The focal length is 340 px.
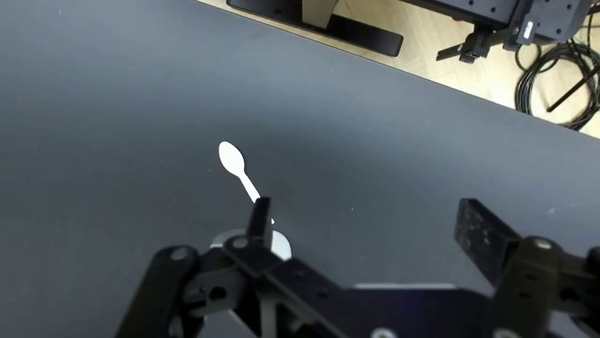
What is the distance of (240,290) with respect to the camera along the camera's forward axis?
11.5 cm

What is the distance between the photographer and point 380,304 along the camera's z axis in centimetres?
8.8

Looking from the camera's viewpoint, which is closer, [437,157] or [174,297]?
[174,297]

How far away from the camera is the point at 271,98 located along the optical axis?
492mm

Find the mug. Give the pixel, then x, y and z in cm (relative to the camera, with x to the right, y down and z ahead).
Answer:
(281, 245), at (-3.2, 11.5, 52.9)

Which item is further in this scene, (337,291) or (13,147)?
(13,147)

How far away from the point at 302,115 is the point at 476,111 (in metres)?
0.25

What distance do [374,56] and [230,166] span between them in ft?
2.69

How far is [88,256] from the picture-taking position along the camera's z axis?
0.55m

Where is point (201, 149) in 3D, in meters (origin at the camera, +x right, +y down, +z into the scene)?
(-0.149, -0.031, 0.509)

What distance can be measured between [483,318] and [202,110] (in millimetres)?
473

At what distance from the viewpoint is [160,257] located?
106mm

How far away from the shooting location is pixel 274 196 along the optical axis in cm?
52.5

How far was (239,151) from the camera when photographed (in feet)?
1.67

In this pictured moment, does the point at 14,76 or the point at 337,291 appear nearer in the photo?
the point at 337,291

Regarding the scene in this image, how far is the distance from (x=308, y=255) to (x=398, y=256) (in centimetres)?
14.4

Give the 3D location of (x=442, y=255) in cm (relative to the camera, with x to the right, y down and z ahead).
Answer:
(22.4, 13.5, 55.1)

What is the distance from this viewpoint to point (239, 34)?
47.2 centimetres
